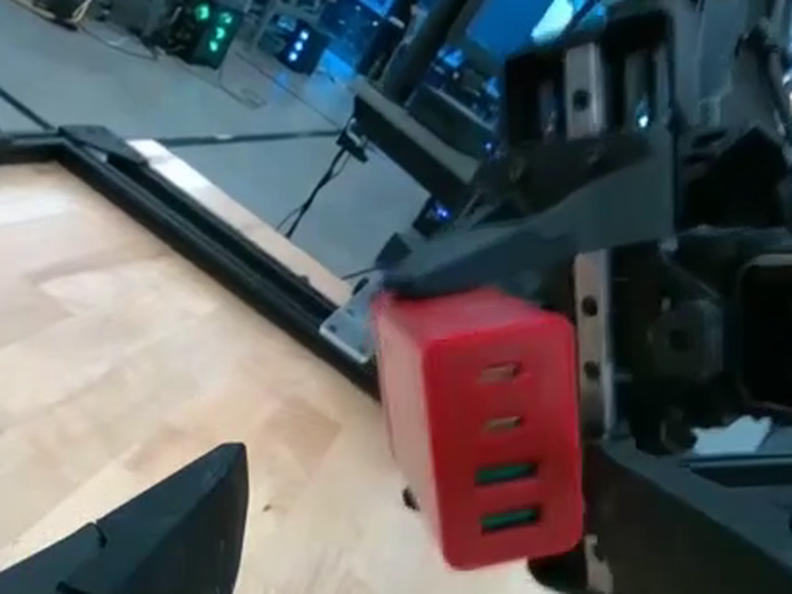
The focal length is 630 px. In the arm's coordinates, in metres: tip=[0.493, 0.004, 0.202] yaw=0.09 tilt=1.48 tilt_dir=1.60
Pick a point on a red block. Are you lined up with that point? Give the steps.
Red block: pixel (476, 353)
Where the gripper would land if it went straight down: (413, 462)
Offset right in the picture ≈ 0.000 m
Offset up in the picture ≈ 0.007 m
Picture right, in the arm's axes = (cos(yaw), sin(yaw)) = (cos(0.09), sin(0.09)) = (0.996, 0.090)
Picture up, in the arm's axes = (-sin(yaw), cos(yaw)) = (-0.090, 0.996)
Move = offset right × picture right + offset up × picture up = 0.000 × (0.996, 0.090) + 0.007 × (-0.090, 0.996) = (-0.001, 0.007) m
Goal = tip + move = (0.493, 0.004) + (-0.001, 0.007) = (0.492, 0.011) m
Length of the move = √((-0.001)² + 0.007²) = 0.007 m
Lined up (within 0.02 m)? 0.007 < 0.02, so yes
